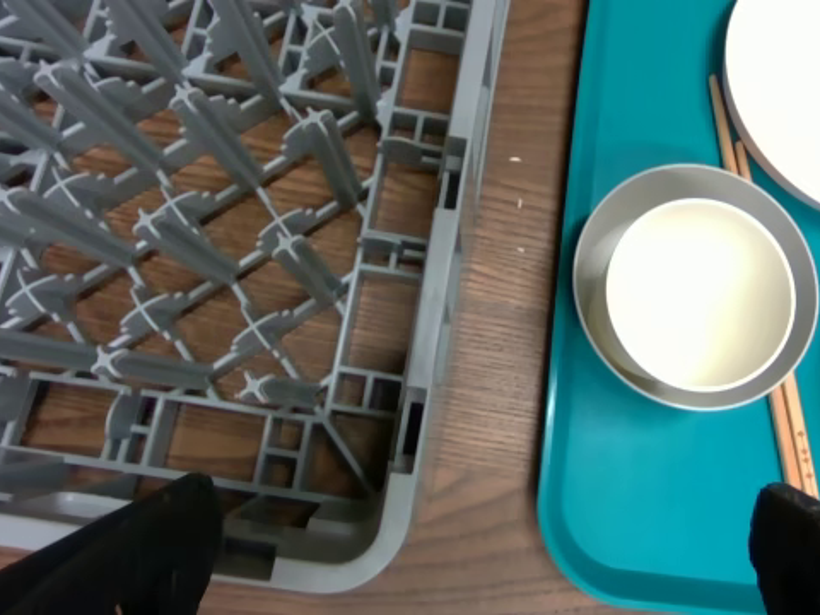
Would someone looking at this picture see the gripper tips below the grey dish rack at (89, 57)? yes
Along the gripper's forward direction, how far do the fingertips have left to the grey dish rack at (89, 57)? 247mm
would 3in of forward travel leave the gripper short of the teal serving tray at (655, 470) yes
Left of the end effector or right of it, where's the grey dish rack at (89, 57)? left
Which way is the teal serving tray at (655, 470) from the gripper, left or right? right
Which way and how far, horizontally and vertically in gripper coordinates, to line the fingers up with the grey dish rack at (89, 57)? left: 210mm, up: 64mm
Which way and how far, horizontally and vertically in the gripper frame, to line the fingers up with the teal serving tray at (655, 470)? right: 88mm, down: 133mm
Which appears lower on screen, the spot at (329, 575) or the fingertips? the spot at (329, 575)
